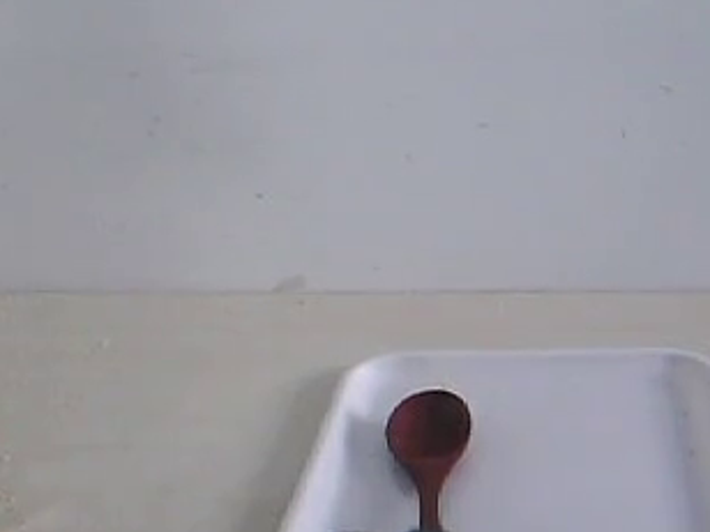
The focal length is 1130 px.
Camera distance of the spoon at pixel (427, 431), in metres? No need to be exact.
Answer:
about 0.53 m
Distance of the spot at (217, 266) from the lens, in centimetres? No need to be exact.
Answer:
about 73 cm
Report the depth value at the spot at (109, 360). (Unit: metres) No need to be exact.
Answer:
about 0.67 m
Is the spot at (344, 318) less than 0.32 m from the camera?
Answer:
no
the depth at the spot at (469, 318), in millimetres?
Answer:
about 671 mm
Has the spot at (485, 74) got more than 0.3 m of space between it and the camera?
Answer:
yes
